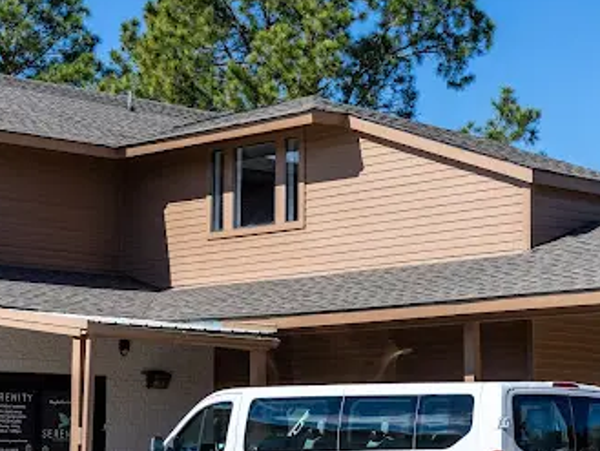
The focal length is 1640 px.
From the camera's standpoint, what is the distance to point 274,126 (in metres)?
23.5

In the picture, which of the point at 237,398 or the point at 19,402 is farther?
the point at 19,402

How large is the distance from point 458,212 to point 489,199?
531 millimetres

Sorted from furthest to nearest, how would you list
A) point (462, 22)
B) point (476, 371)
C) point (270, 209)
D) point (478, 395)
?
point (462, 22), point (270, 209), point (476, 371), point (478, 395)

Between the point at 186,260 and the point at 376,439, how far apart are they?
10.0 metres

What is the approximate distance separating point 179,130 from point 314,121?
3.39 metres

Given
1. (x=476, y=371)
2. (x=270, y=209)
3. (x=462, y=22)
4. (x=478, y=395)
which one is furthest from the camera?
(x=462, y=22)

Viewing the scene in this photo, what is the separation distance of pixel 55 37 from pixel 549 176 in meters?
35.7

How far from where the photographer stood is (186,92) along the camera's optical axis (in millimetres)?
46135

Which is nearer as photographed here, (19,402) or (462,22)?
(19,402)

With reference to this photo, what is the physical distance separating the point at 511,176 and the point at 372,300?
274 centimetres

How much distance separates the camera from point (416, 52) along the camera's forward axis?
153 feet

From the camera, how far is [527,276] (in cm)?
1907

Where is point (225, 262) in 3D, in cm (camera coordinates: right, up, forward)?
(-112, -55, 2443)

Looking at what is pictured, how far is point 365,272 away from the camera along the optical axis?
22443 millimetres

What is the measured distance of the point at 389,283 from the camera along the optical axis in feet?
68.7

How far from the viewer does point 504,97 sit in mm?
46332

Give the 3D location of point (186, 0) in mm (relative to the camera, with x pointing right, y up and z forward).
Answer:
(-3229, 6408, 46638)

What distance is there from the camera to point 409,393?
1530cm

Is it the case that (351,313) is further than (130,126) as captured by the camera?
No

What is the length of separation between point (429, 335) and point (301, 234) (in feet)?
10.2

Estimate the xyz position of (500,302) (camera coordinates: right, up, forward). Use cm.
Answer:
(223, -85, 1826)

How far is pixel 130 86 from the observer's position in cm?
4598
